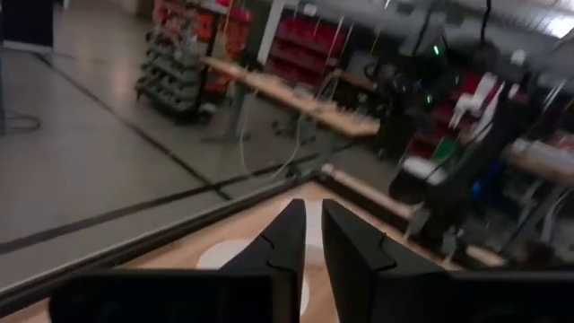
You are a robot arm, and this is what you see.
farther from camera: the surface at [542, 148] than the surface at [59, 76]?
No
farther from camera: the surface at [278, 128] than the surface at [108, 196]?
Yes
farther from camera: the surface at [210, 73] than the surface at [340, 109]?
Yes
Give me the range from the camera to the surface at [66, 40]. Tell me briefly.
Approximately 442 cm.
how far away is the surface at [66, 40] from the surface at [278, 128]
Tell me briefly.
Roughly 359 cm in a straight line.
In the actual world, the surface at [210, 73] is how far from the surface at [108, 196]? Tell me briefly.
Estimated: 218 cm.
